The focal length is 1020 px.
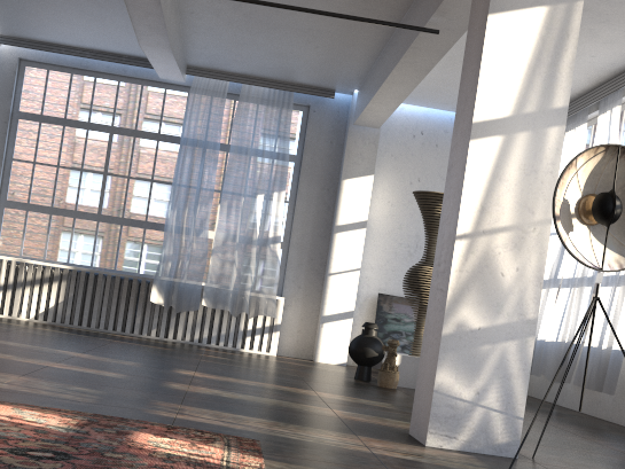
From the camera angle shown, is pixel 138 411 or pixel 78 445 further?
pixel 138 411

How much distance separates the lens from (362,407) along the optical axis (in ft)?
27.0

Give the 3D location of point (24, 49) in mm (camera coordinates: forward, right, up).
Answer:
(14971, -4185, 2671)

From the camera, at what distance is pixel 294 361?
13826 mm

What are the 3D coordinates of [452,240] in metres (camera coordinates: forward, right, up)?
(6.35, 0.87, -0.04)

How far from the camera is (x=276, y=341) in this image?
1467 cm

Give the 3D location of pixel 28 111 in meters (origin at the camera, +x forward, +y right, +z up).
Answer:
(14.89, -4.13, 1.77)

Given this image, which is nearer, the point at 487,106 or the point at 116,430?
the point at 116,430

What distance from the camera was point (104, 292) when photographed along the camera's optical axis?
571 inches

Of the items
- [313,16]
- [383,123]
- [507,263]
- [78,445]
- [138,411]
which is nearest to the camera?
[78,445]

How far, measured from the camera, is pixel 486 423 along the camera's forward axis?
6.21m

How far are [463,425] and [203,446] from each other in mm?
2053

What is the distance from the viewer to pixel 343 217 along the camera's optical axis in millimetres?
14827

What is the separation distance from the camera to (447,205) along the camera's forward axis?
6.67 m

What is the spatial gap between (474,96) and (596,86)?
6.81 m

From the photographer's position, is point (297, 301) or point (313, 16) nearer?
point (313, 16)

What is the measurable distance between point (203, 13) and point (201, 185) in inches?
136

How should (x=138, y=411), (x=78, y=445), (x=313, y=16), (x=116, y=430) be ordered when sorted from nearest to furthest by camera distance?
(x=78, y=445)
(x=116, y=430)
(x=138, y=411)
(x=313, y=16)

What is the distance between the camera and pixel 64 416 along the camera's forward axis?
500cm

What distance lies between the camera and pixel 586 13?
10012 mm

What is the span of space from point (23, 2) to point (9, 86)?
2.45 meters

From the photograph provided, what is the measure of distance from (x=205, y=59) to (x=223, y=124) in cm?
119

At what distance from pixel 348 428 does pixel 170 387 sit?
1.69 m
